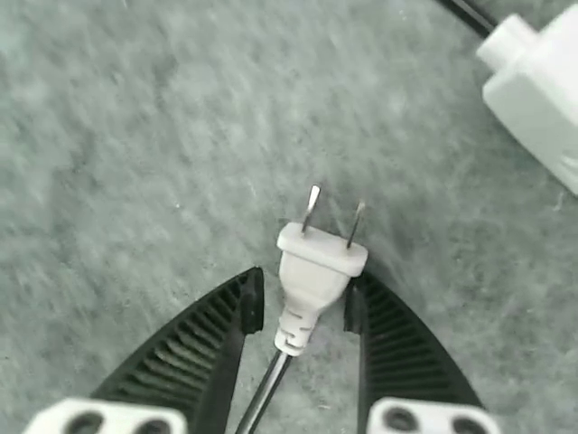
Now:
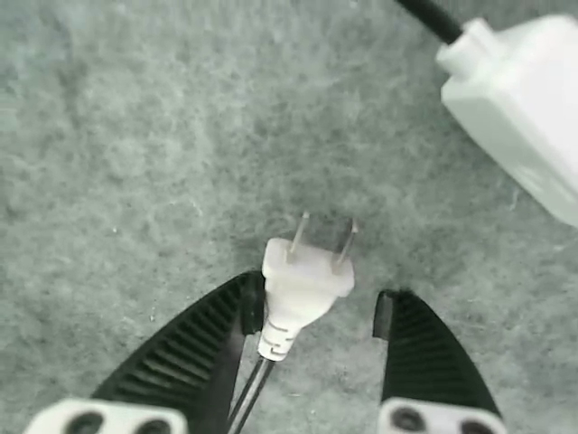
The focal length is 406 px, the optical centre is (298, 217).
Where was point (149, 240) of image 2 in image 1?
[206, 219]
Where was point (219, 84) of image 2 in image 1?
[283, 81]
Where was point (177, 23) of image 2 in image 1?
[255, 29]
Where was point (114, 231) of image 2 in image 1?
[177, 206]
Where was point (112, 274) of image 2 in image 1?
[168, 250]
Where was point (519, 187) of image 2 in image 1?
[564, 188]
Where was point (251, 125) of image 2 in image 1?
[306, 116]
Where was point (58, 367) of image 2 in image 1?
[103, 343]
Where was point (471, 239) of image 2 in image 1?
[514, 239]
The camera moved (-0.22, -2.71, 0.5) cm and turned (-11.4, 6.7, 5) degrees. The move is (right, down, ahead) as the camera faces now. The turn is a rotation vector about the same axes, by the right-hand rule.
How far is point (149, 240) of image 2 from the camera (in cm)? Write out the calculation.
Same point in image 1: (206, 219)
Lens distortion: small
Corrected for the turn = (206, 219) rotated by (11.4, -6.7, -5) degrees = (149, 147)
Shift in y = 147 - 240 = -93 px
Pixels from centre = 147 - 217 = -70 px
Depth = (focal length · move down - pixels from centre · move ahead) / shift = (406 · (-2.71) - (-70) · 0.5) / (-93) = (-1100.26 - (-35)) / (-93) = -1065.26 / (-93) = 11.5 cm
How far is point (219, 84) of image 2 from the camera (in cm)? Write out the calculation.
Same point in image 1: (283, 81)
Lens distortion: small
Corrected for the turn = (283, 81) rotated by (11.4, -6.7, -5) degrees = (214, -15)
Shift in y = -15 - 84 = -99 px
Pixels from centre = -15 - 217 = -232 px
Depth = (focal length · move down - pixels from centre · move ahead) / shift = (406 · (-2.71) - (-232) · 0.5) / (-99) = (-1100.26 - (-116)) / (-99) = -984.26 / (-99) = 9.9 cm
